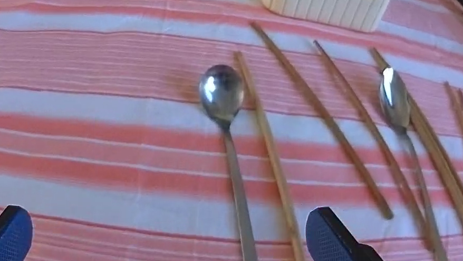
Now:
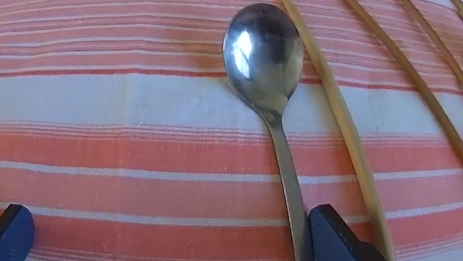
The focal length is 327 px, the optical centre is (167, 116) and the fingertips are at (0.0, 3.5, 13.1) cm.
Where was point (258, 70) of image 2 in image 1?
[216, 100]
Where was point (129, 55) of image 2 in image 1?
[148, 88]
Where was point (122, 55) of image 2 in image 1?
[144, 88]
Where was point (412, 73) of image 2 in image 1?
[320, 107]
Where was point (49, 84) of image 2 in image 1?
[101, 100]
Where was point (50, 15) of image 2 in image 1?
[99, 60]
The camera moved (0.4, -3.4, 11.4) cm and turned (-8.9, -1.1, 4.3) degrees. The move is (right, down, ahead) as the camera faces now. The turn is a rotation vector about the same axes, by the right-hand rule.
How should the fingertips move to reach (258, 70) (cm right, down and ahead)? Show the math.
Match in image 1: (216, 100)
Lens distortion: small
With the camera's turn undone = (216, 100) rotated by (8.9, 1.1, -4.3) degrees = (220, 44)
Disparity in x = 220 - 258 = -38 px
Pixels from centre = 220 - 167 = 53 px
Depth = (focal length * move right - pixels from centre * move ahead) / disparity = (327 * 0.4 - 53 * 11.4) / (-38) = (130.8 - 604.2) / (-38) = -473.4 / (-38) = 12.5 cm
Right of the camera: about 3.6 cm
Down from the camera: about -1.8 cm
From the fingertips = (right, down, depth) - fingertips = (3.6, -1.8, 12.5) - (0.0, 3.5, 13.1) = (3.6, -5.3, -0.6) cm
Is that point where the fingertips would close? no
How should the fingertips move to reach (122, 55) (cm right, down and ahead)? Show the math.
Match in image 1: (144, 88)
Lens distortion: small
With the camera's turn undone = (144, 88) rotated by (8.9, 1.1, -4.3) degrees = (146, 37)
Disparity in x = 146 - 122 = 24 px
Pixels from centre = 146 - 167 = -21 px
Depth = (focal length * move right - pixels from centre * move ahead) / disparity = (327 * 0.4 - (-21) * 11.4) / 24 = (130.8 - (-239.4)) / 24 = 370.2 / 24 = 15.4 cm
Right of the camera = (x - centre x) * depth / focal length = (122 - 167) * 15.4 / 327 = -2.1 cm
Down from the camera = (y - centre y) * depth / focal length = (55 - 116) * 15.4 / 327 = -2.9 cm
From the fingertips = (right, down, depth) - fingertips = (-2.1, -2.9, 15.4) - (0.0, 3.5, 13.1) = (-2.1, -6.4, 2.3) cm
Is that point where the fingertips would close? no
